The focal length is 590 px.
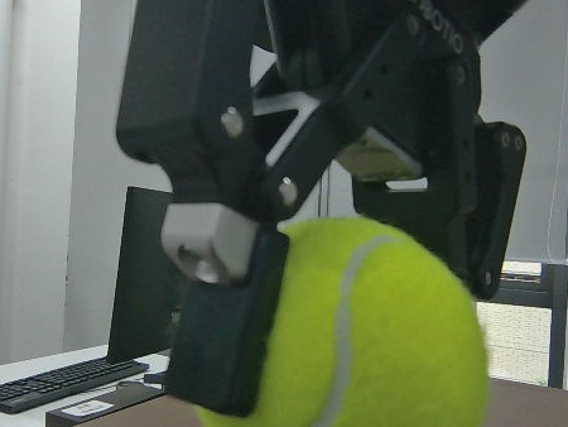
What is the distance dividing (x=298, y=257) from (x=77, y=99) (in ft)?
7.915

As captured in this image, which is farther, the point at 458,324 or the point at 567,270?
the point at 567,270

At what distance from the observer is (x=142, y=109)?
4.36 inches

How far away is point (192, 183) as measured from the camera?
4.60 inches

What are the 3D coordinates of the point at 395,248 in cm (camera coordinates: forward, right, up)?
(12.9, 2.4, -0.8)

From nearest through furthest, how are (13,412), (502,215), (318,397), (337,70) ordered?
(318,397) → (337,70) → (502,215) → (13,412)

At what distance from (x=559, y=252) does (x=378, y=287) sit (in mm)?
2382

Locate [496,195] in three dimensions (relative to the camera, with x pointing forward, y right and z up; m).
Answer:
(0.200, 0.070, 0.006)

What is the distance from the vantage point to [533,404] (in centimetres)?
105.5

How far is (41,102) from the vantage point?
239.4cm

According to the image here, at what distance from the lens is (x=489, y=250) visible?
7.81 inches

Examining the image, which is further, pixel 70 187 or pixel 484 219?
pixel 70 187

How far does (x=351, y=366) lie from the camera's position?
114 mm

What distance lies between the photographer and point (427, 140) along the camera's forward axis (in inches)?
6.86

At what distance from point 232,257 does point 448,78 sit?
89 millimetres

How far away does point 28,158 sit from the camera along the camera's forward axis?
241.0 cm

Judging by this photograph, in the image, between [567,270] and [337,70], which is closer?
[337,70]

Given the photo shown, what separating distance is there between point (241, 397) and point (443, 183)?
0.303 ft

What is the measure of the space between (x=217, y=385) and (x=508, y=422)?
94.4 centimetres

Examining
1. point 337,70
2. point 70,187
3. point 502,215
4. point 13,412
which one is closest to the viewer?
point 337,70

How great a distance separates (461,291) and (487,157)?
82 millimetres

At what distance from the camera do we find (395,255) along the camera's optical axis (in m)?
0.127

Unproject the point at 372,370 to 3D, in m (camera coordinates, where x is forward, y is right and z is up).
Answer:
(0.114, 0.017, -0.030)
